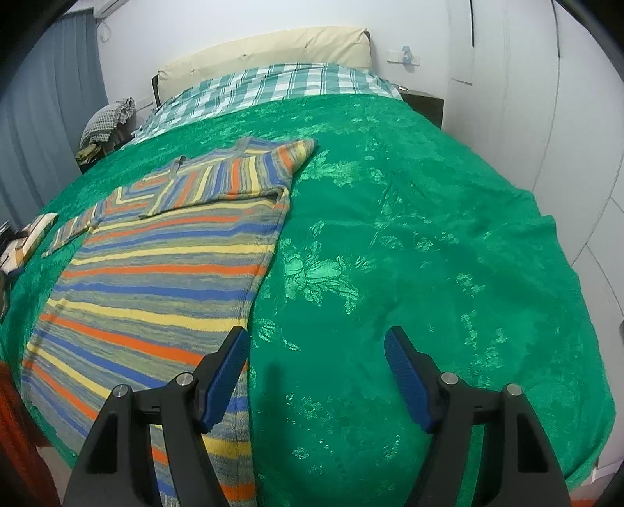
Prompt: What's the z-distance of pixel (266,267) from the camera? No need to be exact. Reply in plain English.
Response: Relative to the camera, pixel (266,267) sits at a depth of 0.20 m.

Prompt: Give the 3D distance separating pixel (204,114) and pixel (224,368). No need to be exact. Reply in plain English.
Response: Measured point to point, pixel (204,114) and pixel (224,368) are 1.40 m apart.

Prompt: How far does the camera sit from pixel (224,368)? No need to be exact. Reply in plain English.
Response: The camera is separated from pixel (224,368) by 0.08 m.

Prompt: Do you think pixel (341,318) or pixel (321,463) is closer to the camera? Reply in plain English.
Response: Of pixel (321,463) and pixel (341,318), the one nearer the lens is pixel (321,463).

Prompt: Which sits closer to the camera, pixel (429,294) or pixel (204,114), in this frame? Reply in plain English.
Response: In the depth comparison of pixel (429,294) and pixel (204,114), the closer one is pixel (429,294).

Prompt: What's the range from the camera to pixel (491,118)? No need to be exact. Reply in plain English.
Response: Relative to the camera, pixel (491,118) sits at a depth of 0.89 m.

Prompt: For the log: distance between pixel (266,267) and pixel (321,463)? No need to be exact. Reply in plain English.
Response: Pixel (266,267) and pixel (321,463) sit about 0.16 m from each other.

